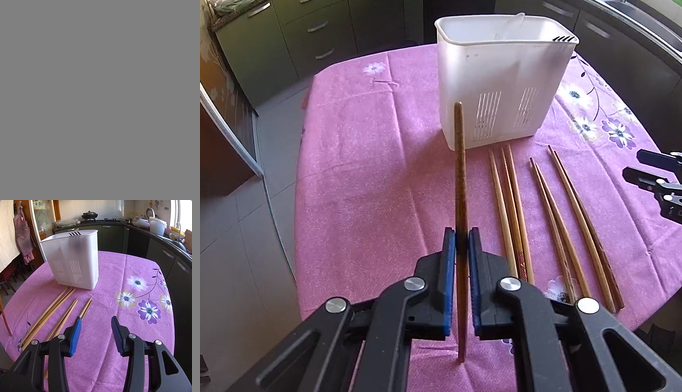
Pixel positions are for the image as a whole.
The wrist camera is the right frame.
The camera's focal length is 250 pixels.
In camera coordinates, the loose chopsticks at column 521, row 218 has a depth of 27.2 cm.
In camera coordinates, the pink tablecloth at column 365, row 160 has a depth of 31.5 cm.
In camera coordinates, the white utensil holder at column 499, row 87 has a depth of 23.2 cm.
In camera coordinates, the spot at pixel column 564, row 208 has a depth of 27.9 cm.
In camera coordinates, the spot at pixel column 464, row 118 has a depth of 26.2 cm.
